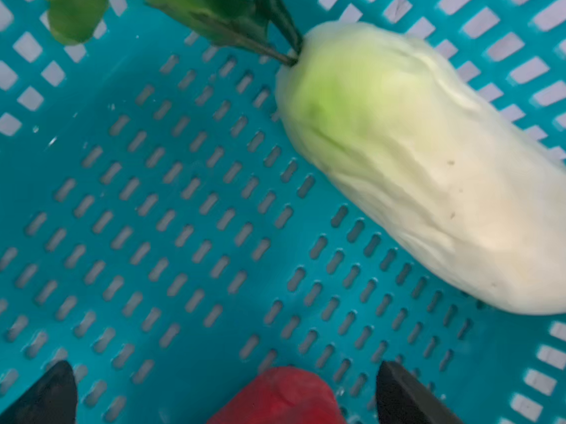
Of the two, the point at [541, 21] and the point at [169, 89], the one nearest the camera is the point at [541, 21].
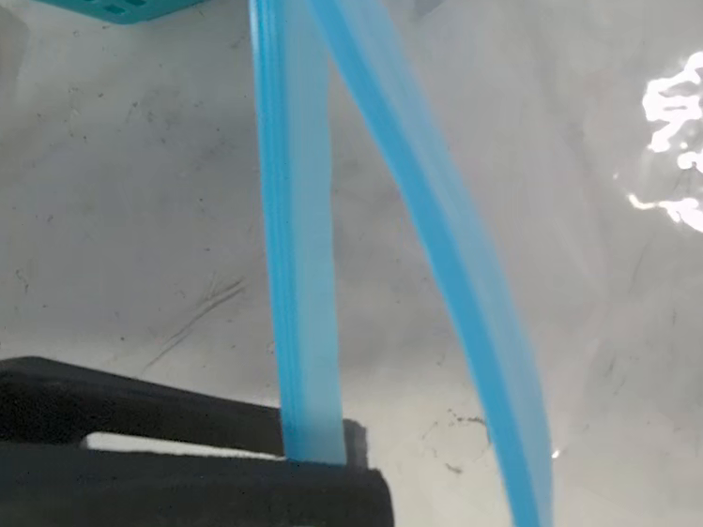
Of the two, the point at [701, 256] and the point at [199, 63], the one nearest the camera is the point at [701, 256].
